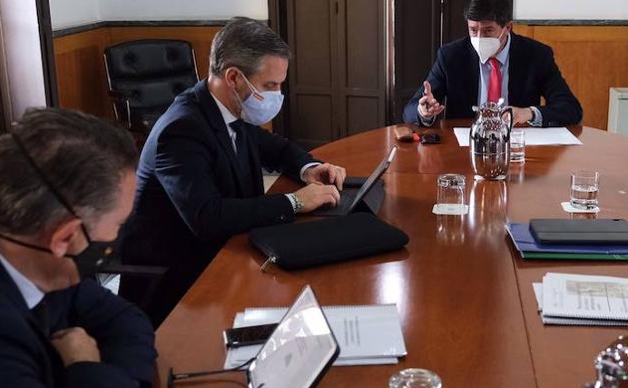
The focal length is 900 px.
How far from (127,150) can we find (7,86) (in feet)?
13.3

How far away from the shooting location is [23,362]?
1138 mm

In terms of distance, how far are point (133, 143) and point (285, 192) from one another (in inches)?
51.5

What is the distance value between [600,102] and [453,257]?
3724 millimetres

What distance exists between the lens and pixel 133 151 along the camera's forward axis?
1.35m

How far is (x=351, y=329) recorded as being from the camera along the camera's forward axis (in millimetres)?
1655

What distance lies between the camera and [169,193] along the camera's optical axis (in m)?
2.34

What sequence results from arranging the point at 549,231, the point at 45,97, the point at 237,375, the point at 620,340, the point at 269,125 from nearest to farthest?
the point at 620,340 → the point at 237,375 → the point at 549,231 → the point at 45,97 → the point at 269,125

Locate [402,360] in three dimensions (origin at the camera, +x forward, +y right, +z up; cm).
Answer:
(154, 15, -29)

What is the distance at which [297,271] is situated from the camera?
2003 mm

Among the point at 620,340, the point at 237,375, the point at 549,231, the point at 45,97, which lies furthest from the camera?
the point at 45,97

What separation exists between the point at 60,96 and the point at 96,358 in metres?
4.14

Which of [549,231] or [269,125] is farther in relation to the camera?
[269,125]

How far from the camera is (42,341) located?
1258 mm

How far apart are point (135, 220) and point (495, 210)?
0.98m

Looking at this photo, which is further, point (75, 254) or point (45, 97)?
point (45, 97)

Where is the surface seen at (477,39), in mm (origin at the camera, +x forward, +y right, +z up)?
(3649, 672, 634)

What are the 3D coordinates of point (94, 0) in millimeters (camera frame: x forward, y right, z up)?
(5876, -1389, 1232)

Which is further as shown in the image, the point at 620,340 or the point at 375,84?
the point at 375,84

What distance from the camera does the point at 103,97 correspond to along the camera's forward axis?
6.01 meters

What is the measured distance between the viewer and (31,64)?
5024mm

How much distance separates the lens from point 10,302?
1.22 metres

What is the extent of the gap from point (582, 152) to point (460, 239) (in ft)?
3.71
